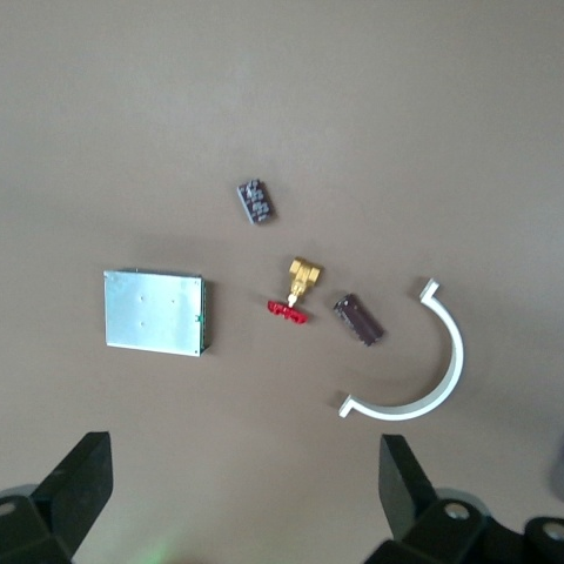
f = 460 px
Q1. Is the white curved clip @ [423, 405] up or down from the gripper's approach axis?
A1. The gripper should go down.

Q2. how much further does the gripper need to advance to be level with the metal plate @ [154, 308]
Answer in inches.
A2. 16.0 in more.

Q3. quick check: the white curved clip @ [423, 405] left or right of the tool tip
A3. I'd say right.

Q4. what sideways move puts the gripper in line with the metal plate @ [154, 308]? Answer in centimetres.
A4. That's 13.9 cm to the left.

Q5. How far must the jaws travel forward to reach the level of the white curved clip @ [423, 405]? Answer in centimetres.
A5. Something like 37.2 cm.

